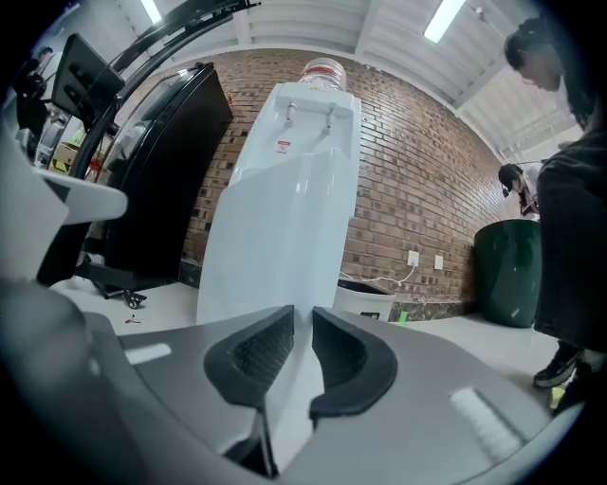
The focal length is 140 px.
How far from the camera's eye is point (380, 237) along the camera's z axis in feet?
2.366

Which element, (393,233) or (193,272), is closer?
(193,272)

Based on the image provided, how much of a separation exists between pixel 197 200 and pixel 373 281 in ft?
3.385

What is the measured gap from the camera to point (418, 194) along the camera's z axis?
772 mm

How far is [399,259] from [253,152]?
84.6cm

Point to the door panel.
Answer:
(276, 247)

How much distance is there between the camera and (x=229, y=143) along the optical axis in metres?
0.699

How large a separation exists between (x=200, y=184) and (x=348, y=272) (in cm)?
89.2

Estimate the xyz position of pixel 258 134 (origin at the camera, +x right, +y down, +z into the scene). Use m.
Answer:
(-0.119, -0.272, 0.315)

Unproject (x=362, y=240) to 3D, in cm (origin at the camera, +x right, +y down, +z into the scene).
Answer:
(30.3, 0.9, 71.1)

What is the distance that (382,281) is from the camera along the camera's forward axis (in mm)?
699

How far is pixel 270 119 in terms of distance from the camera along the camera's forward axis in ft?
1.093

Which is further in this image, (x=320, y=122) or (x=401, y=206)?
(x=401, y=206)

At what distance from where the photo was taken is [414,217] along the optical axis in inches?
29.66

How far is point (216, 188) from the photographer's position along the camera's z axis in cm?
67.4

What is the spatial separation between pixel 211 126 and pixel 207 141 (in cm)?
8.9

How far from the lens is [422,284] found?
71.9 cm

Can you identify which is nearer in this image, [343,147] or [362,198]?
[343,147]
